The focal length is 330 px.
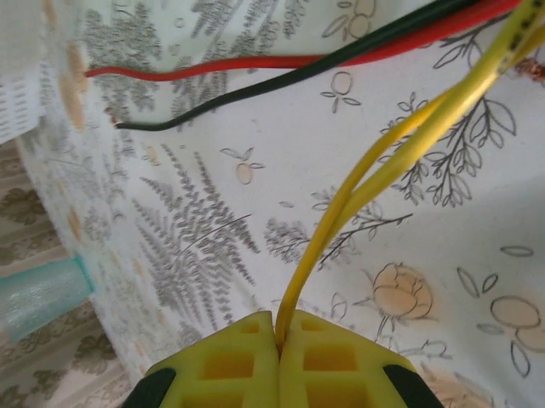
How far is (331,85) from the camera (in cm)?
8.3

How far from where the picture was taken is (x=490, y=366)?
0.079 metres

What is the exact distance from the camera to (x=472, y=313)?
7.7cm

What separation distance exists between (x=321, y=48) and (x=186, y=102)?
68mm

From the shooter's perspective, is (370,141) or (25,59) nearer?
(370,141)

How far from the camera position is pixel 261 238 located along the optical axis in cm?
12.7

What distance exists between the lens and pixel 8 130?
27.1 cm

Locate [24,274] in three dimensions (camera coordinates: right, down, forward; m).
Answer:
(-0.303, 0.085, 0.397)

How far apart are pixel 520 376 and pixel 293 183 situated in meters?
0.074

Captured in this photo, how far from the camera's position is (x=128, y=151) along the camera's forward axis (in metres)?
0.192

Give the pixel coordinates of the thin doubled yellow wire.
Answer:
(383, 161)

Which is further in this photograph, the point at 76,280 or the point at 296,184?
the point at 76,280

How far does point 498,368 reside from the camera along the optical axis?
0.254 feet

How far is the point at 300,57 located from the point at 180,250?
0.134m

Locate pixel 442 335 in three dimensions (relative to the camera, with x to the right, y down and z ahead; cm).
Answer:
(4.3, 3.4, 8.5)

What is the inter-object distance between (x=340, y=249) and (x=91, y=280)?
429mm

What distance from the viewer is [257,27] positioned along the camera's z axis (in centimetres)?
9.3

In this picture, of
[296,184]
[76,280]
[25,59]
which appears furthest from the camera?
[76,280]
